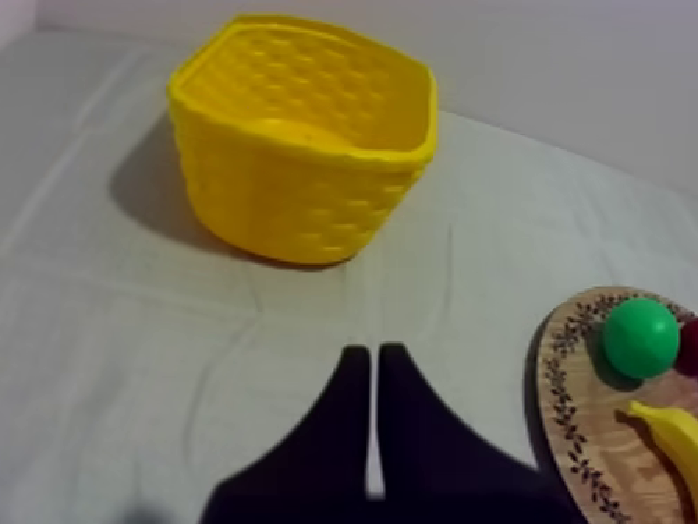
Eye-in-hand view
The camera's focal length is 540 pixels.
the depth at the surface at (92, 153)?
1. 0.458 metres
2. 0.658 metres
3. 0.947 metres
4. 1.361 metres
1.
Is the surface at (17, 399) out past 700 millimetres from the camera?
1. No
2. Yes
1.
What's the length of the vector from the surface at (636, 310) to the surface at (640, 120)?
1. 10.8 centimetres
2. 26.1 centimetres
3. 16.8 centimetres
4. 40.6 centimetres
4.
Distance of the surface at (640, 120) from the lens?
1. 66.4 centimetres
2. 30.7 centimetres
1.
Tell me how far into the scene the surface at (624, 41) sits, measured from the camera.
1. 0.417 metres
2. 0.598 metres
2.
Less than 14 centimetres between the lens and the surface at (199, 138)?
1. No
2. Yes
1.
